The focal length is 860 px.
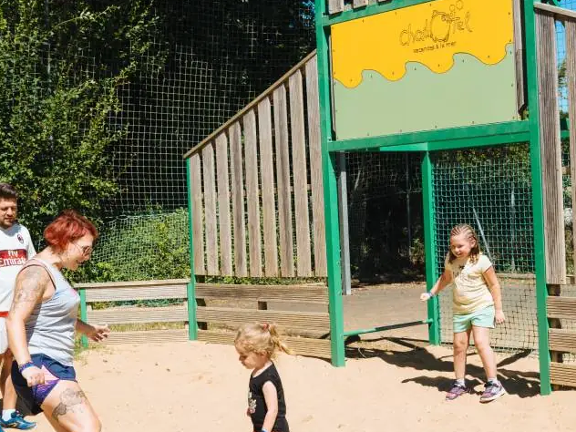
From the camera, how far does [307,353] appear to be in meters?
8.26

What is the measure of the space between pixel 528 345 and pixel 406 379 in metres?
1.70

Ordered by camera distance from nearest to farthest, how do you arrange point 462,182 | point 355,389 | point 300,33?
1. point 355,389
2. point 462,182
3. point 300,33

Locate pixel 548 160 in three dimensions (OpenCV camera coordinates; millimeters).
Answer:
(1918, -406, 6501)

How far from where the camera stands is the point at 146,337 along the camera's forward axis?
9.21 m

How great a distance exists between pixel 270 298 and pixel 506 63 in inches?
133

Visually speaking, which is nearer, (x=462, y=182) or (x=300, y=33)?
(x=462, y=182)

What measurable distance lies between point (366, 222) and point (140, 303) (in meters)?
5.94

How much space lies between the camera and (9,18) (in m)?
11.7

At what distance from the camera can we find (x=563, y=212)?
6.56 m

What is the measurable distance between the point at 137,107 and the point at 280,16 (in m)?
3.46

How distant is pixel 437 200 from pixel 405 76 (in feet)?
5.88

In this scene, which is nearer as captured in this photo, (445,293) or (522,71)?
(522,71)

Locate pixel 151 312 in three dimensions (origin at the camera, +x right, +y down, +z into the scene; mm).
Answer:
(-1486, 1049, 9260)

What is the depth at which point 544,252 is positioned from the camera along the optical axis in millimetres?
6512

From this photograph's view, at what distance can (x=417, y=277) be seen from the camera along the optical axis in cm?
1703

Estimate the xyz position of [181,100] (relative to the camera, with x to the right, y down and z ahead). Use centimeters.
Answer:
(-173, -188, 1393)

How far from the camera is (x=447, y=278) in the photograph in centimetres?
691

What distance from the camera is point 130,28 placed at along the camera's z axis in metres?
13.2

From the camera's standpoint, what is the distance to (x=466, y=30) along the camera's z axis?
690 cm

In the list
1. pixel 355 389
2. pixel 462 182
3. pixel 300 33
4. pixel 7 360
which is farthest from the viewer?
pixel 300 33

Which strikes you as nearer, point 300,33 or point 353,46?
point 353,46

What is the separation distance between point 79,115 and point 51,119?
726 millimetres
